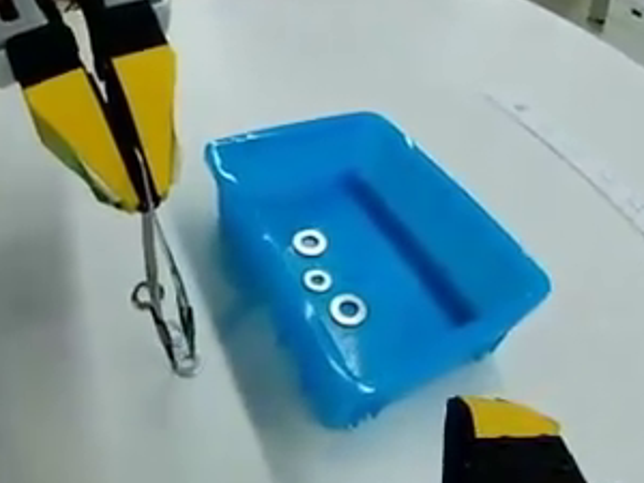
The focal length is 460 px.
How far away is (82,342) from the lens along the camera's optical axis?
0.20 meters

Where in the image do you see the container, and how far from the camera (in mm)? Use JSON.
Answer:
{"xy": [318, 282], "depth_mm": 253}

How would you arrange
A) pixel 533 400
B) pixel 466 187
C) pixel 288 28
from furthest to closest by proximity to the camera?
pixel 288 28 → pixel 466 187 → pixel 533 400

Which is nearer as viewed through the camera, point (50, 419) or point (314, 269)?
point (50, 419)

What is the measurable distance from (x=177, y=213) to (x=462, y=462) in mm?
237

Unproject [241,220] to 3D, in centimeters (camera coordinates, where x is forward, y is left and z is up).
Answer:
(22.7, 4.1, 1.1)

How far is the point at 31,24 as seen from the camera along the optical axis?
0.366 feet

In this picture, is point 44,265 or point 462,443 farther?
point 44,265

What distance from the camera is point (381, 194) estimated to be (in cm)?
30.6

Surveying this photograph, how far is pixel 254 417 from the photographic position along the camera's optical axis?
19.5 cm

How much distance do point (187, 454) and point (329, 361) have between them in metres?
0.08

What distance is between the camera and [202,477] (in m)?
0.17

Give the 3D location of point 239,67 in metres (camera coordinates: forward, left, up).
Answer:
(0.446, 0.082, 0.182)

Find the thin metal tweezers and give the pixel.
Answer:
(166, 305)

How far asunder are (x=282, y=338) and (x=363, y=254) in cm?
8.0

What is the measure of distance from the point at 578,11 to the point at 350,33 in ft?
10.52

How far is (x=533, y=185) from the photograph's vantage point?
1.168 ft

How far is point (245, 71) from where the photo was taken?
1.446 ft

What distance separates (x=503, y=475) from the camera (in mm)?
79
